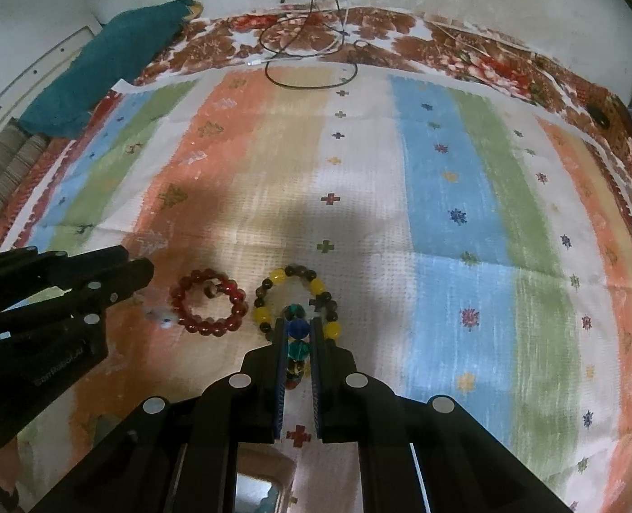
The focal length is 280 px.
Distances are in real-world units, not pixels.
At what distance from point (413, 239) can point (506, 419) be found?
198mm

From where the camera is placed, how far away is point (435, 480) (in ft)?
0.153

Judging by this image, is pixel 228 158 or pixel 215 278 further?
pixel 228 158

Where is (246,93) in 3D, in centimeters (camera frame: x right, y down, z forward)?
(-11.6, -28.2, 40.7)

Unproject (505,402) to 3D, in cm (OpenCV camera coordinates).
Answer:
(17.3, 12.9, 18.1)

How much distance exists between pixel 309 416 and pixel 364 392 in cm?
14.8

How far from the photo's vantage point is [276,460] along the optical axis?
16.8cm

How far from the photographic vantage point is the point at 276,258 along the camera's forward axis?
10.16 inches

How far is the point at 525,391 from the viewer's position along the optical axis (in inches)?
7.19

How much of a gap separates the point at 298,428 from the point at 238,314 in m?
0.110

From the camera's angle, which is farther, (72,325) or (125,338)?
(125,338)

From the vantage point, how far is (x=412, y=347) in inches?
8.34

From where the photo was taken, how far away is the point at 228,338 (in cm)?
22.3

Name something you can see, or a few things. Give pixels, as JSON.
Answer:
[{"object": "red bead bracelet", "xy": [207, 303]}]

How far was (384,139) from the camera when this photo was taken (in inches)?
13.26

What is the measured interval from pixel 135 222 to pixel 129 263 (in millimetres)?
196

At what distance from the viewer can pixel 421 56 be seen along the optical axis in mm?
482

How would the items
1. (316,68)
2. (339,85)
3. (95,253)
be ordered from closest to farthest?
(95,253), (339,85), (316,68)
